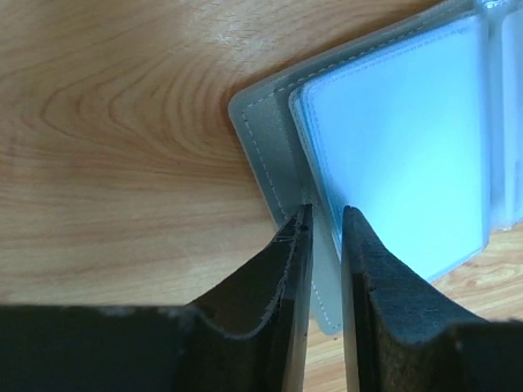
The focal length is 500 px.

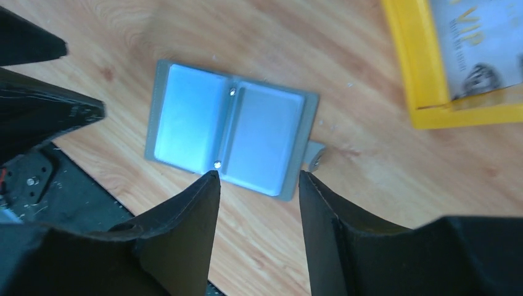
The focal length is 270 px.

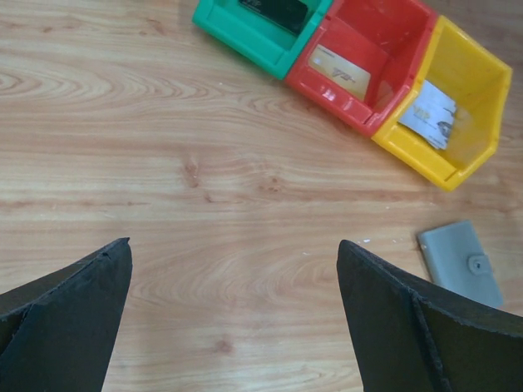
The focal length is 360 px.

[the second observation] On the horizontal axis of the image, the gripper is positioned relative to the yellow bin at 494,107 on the left.
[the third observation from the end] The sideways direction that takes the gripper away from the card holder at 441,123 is left.
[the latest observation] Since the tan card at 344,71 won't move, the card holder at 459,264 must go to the left in the image to meet it.
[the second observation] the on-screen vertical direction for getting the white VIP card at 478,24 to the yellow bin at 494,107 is down
